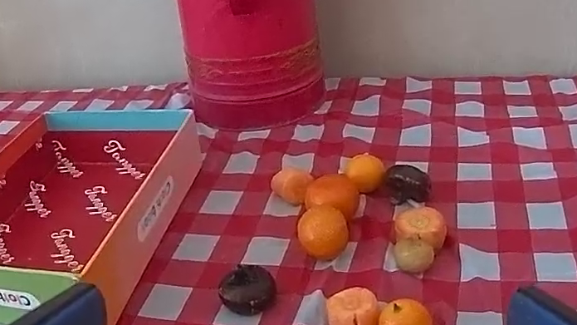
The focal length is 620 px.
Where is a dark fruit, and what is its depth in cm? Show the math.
Location: (247, 289)
Edges: (229, 310), (268, 271)
Size in the image = sqrt((268 - 229)**2 + (310 - 271)**2) = 55 px
Actual size ~ 3.7 cm
Depth = focal length * actual size / size in the image = 620 * 3.7 / 55 = 41.7 cm
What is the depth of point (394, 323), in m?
0.344
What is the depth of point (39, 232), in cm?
49.4
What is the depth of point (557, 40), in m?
0.685
